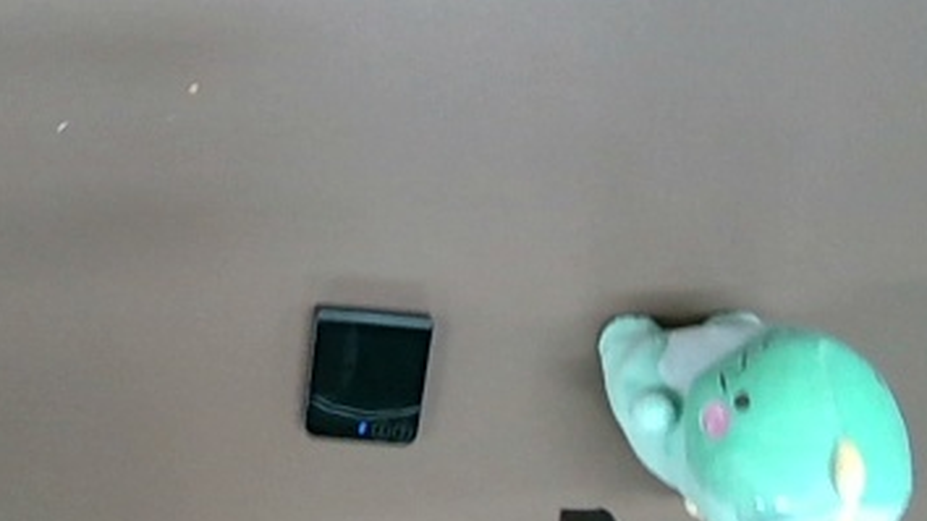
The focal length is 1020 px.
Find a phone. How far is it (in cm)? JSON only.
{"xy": [373, 378], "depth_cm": 62.4}
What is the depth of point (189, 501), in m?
0.646
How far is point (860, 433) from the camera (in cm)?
46.2
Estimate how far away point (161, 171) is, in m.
0.601
